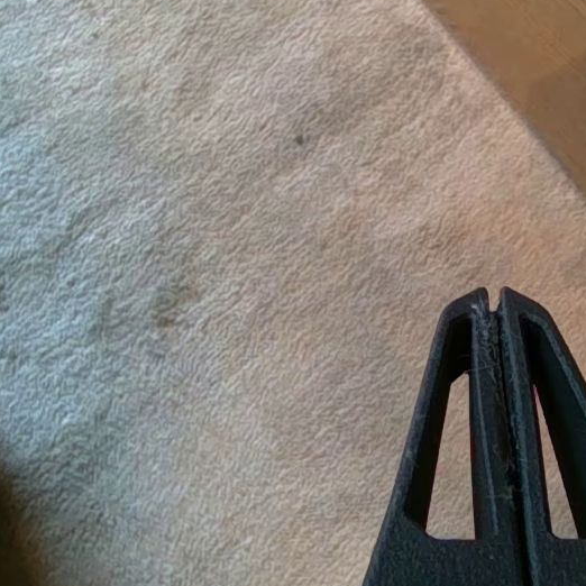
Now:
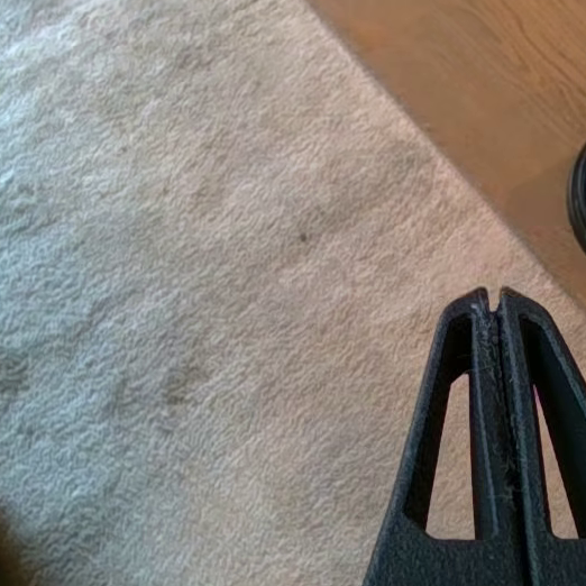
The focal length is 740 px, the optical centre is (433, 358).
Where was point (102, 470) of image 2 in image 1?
[92, 397]
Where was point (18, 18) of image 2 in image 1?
out of view
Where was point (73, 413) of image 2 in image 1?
[57, 336]
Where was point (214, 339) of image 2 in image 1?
[205, 255]
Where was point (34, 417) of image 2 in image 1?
[16, 340]
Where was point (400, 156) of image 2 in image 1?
[407, 44]
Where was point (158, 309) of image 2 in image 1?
[143, 221]
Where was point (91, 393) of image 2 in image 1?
[75, 314]
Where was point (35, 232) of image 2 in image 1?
[2, 134]
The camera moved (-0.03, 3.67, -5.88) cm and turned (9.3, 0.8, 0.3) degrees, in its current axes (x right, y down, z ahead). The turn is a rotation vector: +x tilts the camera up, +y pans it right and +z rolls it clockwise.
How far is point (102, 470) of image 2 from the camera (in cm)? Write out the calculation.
Match in image 1: (92, 397)
Lens distortion: small
With the camera's turn undone = (92, 397) rotated by (-9.3, -0.8, -0.3) degrees = (72, 522)
Disparity in y = 522 - 470 = 52 px
Pixels from centre = 522 - 358 = 164 px
Depth = (focal length * move down - pixels from centre * move ahead) / disparity = (740 * 3.67 - 164 * (-5.88)) / 52 = (2715.8 - (-964.32)) / 52 = 3680.12 / 52 = 70.8 cm
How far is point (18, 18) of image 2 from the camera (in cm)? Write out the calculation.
Match in image 1: out of view, so can't triangulate
Estimated depth ≈ 85.6 cm
